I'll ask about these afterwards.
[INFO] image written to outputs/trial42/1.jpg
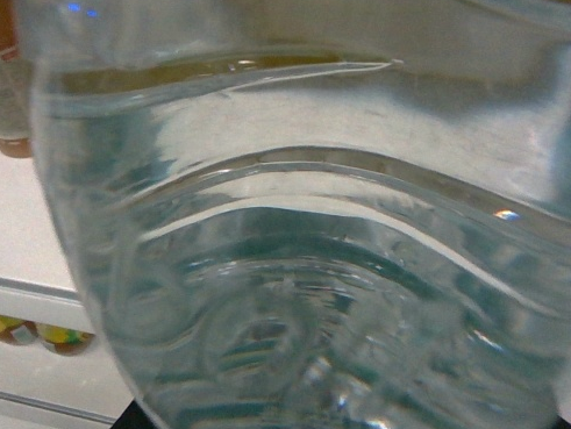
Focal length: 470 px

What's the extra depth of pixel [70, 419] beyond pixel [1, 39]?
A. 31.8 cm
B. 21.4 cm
B
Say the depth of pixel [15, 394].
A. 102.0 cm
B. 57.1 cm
B
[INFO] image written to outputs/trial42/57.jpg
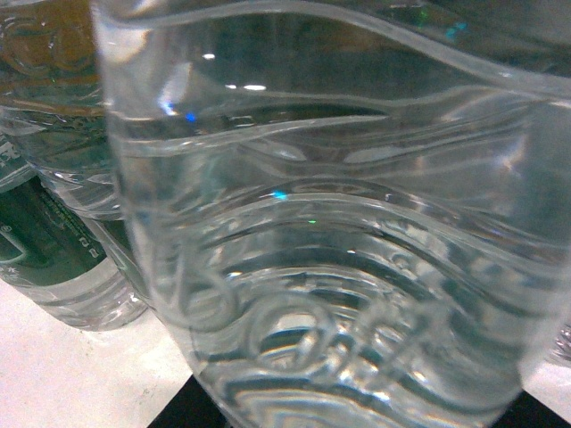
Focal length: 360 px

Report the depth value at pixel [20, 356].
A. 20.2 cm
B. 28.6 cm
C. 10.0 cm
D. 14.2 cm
A
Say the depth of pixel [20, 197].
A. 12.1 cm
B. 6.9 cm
A
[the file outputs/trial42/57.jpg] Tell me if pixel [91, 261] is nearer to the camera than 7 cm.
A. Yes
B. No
B
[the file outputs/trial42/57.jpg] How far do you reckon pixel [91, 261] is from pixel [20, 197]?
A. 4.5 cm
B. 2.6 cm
A
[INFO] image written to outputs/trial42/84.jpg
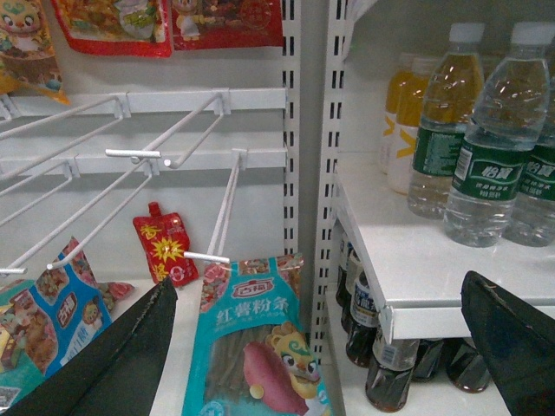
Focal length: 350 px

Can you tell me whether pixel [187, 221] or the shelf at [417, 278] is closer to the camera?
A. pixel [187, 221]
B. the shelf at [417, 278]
B
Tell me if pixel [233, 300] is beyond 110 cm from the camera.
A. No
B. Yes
A
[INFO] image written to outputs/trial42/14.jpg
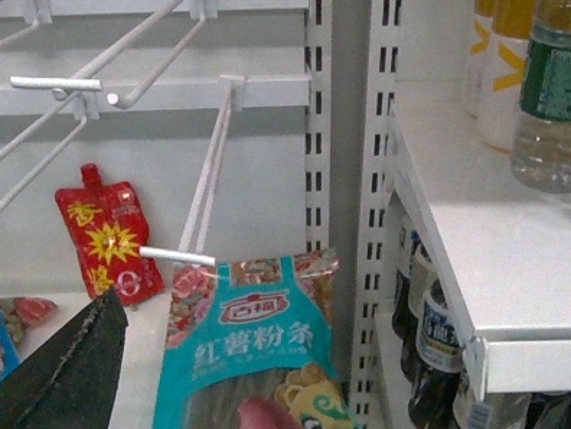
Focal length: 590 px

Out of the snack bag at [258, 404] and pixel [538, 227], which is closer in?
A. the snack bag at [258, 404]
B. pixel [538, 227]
B
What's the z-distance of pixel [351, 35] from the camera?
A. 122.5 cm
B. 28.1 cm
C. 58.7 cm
C
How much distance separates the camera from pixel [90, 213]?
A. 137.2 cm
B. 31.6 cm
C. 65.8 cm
C
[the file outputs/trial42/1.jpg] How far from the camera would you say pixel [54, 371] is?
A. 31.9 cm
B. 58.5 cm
B
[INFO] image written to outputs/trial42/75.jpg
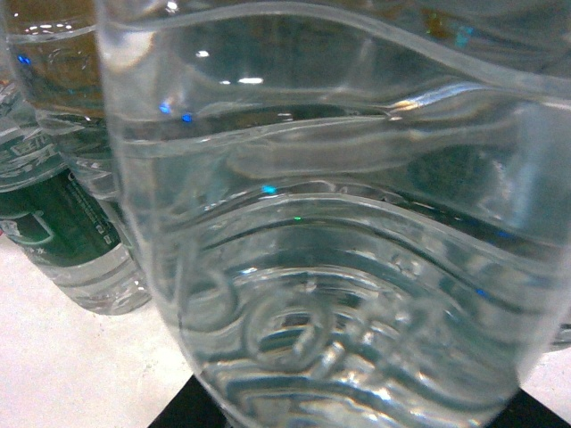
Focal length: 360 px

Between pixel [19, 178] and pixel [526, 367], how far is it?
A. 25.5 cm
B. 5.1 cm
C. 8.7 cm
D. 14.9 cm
A
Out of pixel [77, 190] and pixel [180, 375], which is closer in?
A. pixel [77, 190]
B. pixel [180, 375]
A
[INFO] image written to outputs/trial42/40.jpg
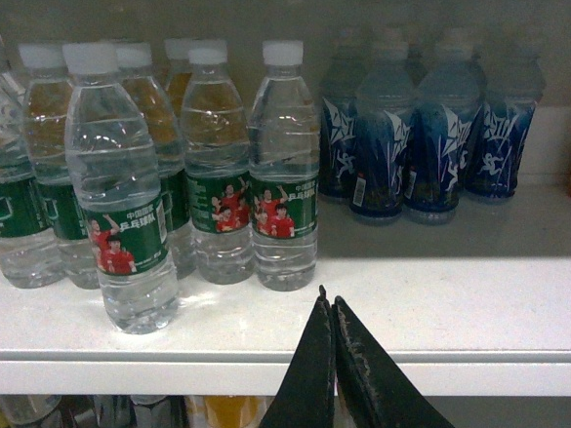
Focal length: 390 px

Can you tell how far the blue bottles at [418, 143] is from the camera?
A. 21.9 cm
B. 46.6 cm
B
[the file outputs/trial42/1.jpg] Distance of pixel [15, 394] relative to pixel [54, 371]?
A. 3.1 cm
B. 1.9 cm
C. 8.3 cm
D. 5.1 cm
D
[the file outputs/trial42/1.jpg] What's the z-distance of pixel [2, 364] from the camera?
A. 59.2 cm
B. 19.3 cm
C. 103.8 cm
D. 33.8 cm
A
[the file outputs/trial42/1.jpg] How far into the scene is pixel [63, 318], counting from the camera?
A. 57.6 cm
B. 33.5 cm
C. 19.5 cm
B
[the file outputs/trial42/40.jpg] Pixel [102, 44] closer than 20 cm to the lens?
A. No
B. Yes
A
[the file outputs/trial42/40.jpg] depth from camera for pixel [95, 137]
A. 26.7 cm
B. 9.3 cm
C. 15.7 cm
A
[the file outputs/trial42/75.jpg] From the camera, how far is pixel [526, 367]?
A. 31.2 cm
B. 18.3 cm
B
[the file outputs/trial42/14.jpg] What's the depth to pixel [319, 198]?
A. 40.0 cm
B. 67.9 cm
B
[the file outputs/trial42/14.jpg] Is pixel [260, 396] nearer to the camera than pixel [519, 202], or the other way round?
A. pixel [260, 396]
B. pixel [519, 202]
B
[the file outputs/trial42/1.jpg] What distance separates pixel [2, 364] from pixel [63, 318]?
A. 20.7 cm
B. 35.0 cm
B
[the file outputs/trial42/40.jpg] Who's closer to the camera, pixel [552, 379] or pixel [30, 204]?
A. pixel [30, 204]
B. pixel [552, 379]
B
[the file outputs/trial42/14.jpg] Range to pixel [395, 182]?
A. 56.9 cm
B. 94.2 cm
A
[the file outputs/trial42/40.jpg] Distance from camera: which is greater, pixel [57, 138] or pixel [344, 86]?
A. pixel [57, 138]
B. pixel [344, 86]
B
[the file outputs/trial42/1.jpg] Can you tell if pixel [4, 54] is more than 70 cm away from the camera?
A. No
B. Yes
A
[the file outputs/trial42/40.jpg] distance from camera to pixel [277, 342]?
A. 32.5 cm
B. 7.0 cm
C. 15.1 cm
A
